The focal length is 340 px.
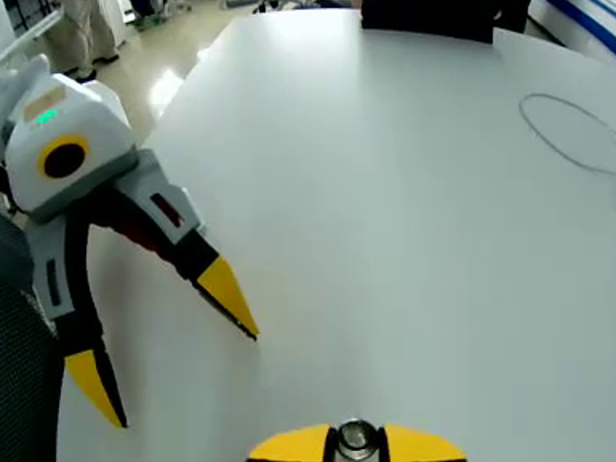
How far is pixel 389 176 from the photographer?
10.94 inches

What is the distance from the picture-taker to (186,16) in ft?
9.707

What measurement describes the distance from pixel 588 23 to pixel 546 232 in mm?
3259

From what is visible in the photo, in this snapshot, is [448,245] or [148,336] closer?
[148,336]

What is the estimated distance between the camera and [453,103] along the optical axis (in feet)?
1.125

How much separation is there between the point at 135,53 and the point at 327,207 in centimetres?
322.7

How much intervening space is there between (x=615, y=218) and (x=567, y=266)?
11.4 cm

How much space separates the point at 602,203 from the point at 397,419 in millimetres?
300

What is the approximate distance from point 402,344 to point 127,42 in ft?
12.839

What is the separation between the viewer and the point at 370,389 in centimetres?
18.1

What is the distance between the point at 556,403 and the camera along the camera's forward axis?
0.156 m

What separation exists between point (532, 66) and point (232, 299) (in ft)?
1.856

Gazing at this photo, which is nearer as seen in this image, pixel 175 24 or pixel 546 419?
pixel 546 419

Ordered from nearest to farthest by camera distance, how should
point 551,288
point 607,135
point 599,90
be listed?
point 551,288 < point 607,135 < point 599,90

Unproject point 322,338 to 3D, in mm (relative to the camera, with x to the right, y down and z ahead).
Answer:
(8, 67, 203)

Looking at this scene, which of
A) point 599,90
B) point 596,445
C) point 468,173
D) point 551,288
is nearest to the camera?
point 596,445

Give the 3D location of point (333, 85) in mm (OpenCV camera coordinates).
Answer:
(25, -171, 369)

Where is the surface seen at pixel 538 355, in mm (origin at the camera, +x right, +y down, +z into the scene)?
(155, 82, 178)

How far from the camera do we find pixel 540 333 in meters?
0.186

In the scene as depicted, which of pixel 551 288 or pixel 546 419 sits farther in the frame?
pixel 551 288

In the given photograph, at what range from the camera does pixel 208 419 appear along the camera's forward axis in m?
0.178

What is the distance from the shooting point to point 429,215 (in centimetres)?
25.2

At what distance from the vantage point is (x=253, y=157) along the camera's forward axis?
304mm
